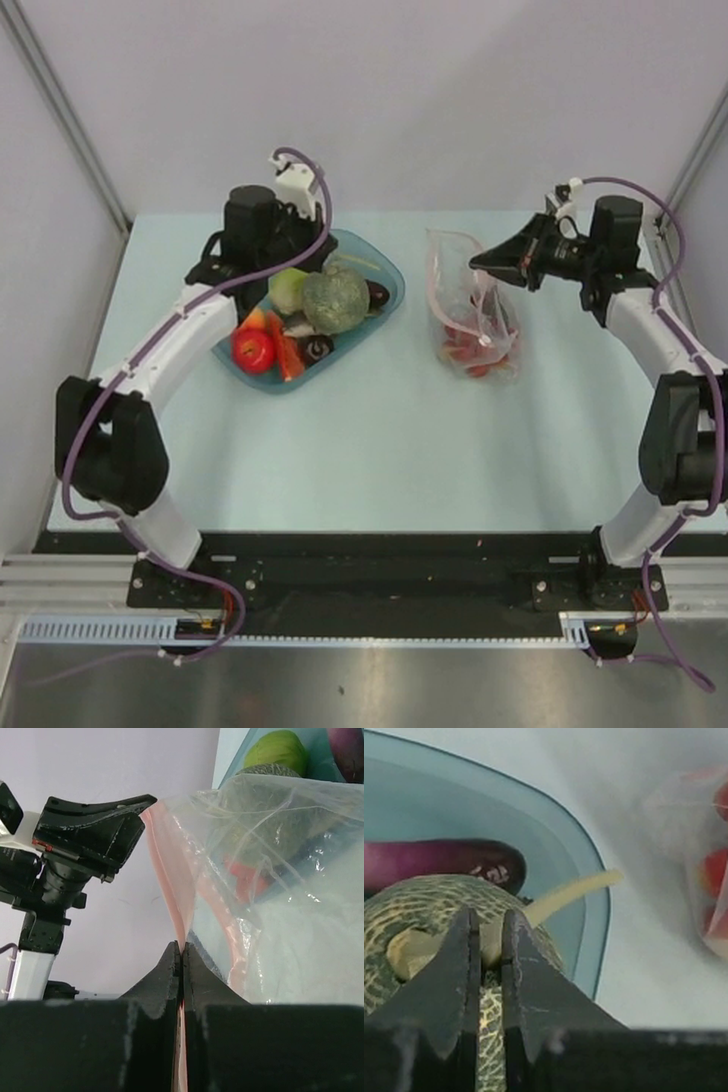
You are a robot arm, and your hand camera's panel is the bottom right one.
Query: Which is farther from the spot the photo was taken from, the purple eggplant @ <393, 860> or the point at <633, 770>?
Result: The more distant is the point at <633, 770>.
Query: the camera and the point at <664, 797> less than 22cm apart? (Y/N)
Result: N
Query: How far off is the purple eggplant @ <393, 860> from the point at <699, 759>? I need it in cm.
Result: approx 26.1cm
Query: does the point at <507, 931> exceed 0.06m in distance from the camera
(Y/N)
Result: Y
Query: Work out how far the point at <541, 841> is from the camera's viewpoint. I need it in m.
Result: That's 0.358m.
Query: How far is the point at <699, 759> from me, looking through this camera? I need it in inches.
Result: That's 18.1in.
